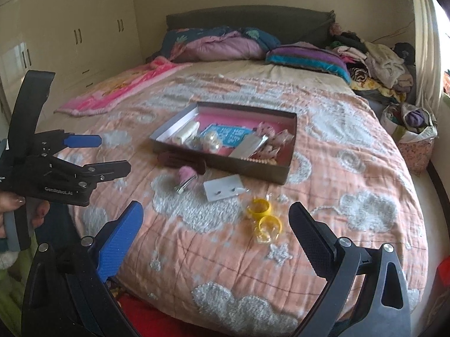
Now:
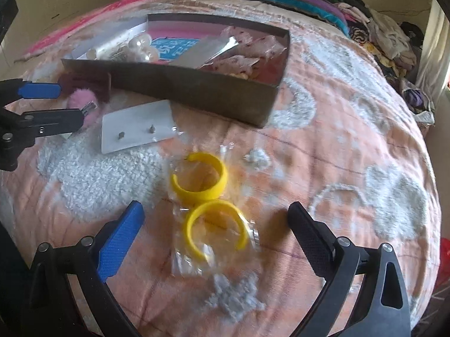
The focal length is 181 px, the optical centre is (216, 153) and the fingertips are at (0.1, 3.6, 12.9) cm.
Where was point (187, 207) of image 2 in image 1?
[255, 220]
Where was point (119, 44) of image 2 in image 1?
[192, 132]
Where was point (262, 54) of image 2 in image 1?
[281, 143]
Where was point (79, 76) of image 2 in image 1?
[173, 155]
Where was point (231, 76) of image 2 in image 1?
[267, 162]
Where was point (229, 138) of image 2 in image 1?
[269, 191]
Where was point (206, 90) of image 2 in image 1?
[257, 170]
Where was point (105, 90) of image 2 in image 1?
[200, 168]
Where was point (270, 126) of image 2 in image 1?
[287, 183]
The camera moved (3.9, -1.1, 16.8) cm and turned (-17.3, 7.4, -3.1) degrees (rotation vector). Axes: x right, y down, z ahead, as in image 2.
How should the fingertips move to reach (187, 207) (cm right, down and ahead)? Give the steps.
In image 1: (255, 220)
Lens distortion: too large to triangulate
Estimated depth ≈ 10.7 cm
Right of the camera = (x − centre x) × depth / focal length = (187 − 216) × 10.7 / 181 = -1.7 cm
Down from the camera = (y − centre y) × depth / focal length = (207 − 153) × 10.7 / 181 = 3.2 cm
From the fingertips = (right, down, depth) − fingertips = (-1.7, 3.2, 10.7) − (0.1, 3.6, 12.9) = (-1.8, -0.4, -2.2) cm
Between the fingers? yes
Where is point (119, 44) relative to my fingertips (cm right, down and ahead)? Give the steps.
In image 1: (192, 132)
Lens distortion: too large to triangulate
Estimated depth ≈ 19.2 cm
Right of the camera ≈ -13.5 cm
Down from the camera ≈ -15.3 cm
From the fingertips = (right, down, depth) − fingertips = (-13.5, -15.3, 19.2) − (0.1, 3.6, 12.9) = (-13.6, -18.9, 6.3) cm
Between the fingers? no
